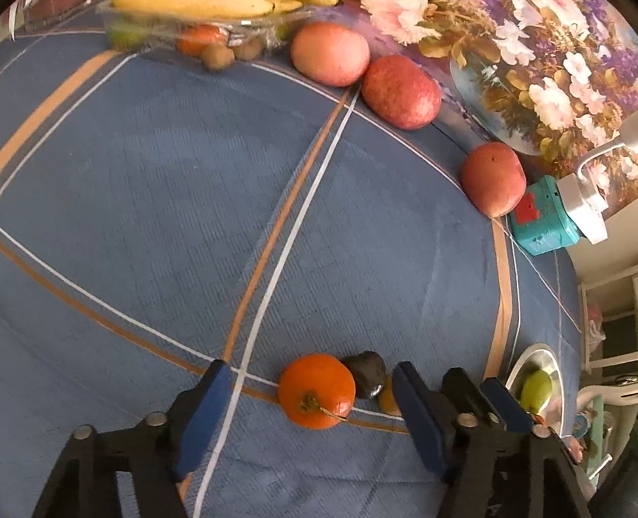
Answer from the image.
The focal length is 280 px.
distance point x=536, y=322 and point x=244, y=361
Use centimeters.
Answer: 32.6 centimeters
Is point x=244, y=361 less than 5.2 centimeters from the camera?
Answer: nope
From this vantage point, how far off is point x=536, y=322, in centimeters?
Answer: 25.0 centimeters
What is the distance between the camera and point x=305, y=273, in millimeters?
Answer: 154 millimeters
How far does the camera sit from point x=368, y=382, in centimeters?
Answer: 13.1 centimeters
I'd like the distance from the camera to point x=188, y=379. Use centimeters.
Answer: 11.1 centimeters
